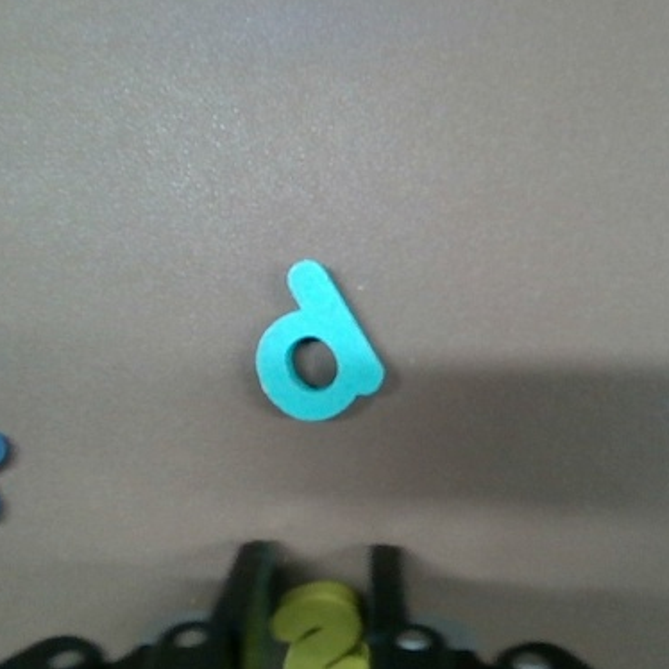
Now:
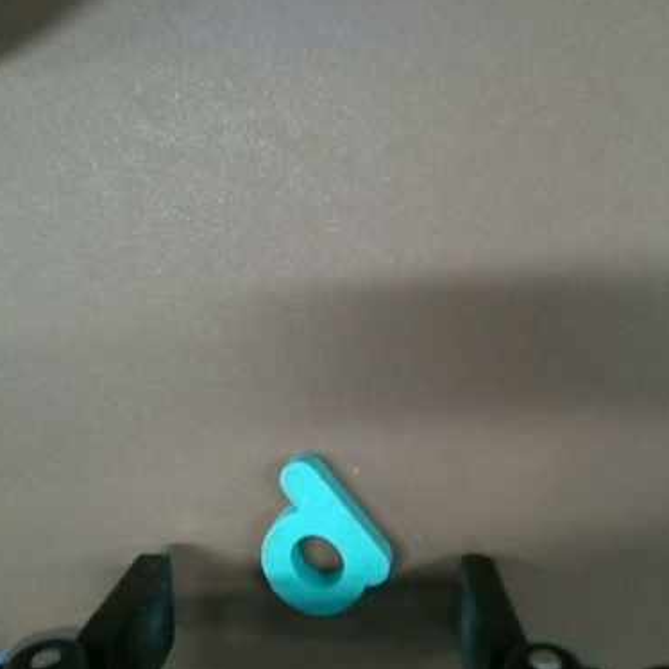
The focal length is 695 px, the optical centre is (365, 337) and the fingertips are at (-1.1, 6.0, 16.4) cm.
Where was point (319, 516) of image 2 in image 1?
[321, 316]
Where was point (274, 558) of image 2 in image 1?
[271, 356]
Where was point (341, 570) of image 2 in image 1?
[333, 381]
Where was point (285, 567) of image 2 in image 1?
[279, 369]
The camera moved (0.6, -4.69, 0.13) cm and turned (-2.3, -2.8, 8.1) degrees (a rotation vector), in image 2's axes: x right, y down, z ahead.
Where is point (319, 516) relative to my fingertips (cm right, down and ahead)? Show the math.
Match in image 1: (321, 316)
Lens distortion: small
With the camera's turn undone = (321, 316) rotated by (2.3, 2.8, -8.1) degrees = (350, 292)
Shift in y = 292 - 516 = -224 px
Pixels from centre = 292 - 337 = -45 px
Depth = (focal length · move down - pixels from centre · move ahead) / shift = (695 · (-4.69) - (-45) · 0.13) / (-224) = (-3259.55 - (-5.85)) / (-224) = -3253.7 / (-224) = 14.5 cm
Right of the camera = (x - centre x) · depth / focal length = (319 - 365) · 14.5 / 695 = -1.0 cm
Down from the camera = (y - centre y) · depth / focal length = (516 - 337) · 14.5 / 695 = 3.7 cm
Offset = (right, down, depth) - fingertips = (-1.0, 3.7, 14.5) - (-1.1, 6.0, 16.4) = (0.1, -2.3, -1.9) cm
Is that point where the fingertips would close? no
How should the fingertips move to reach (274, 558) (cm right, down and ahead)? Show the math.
Match in image 1: (271, 356)
Lens distortion: small
With the camera's turn undone = (271, 356) rotated by (2.3, 2.8, -8.1) degrees = (307, 339)
Shift in y = 339 - 558 = -219 px
Pixels from centre = 339 - 337 = 2 px
Depth = (focal length · move down - pixels from centre · move ahead) / shift = (695 · (-4.69) - 2 · 0.13) / (-219) = (-3259.55 - 0.26) / (-219) = -3259.81 / (-219) = 14.9 cm
Right of the camera = (x - centre x) · depth / focal length = (274 - 365) · 14.9 / 695 = -2.0 cm
Down from the camera = (y - centre y) · depth / focal length = (558 - 337) · 14.9 / 695 = 4.7 cm
Offset = (right, down, depth) - fingertips = (-2.0, 4.7, 14.9) - (-1.1, 6.0, 16.4) = (-0.9, -1.3, -1.5) cm
Is that point where the fingertips would close? maybe
